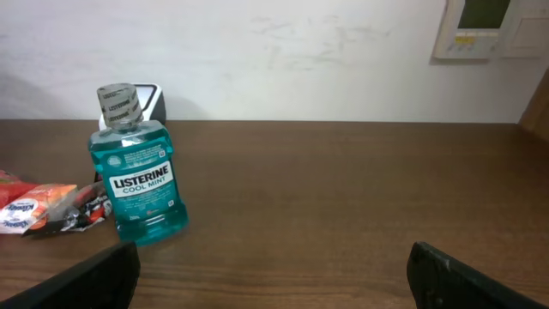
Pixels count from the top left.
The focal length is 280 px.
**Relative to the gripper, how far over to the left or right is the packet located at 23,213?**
From here, 10.7 in left.

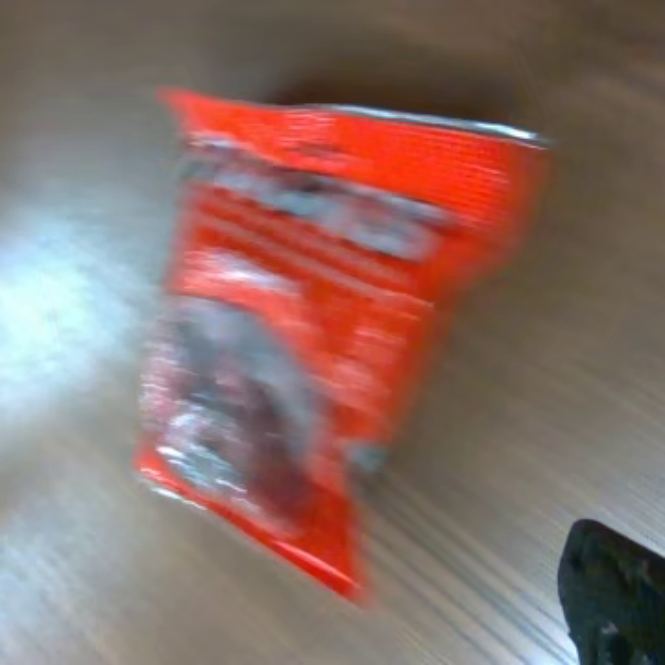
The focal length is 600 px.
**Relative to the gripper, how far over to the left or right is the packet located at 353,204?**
From here, 1.0 in right.

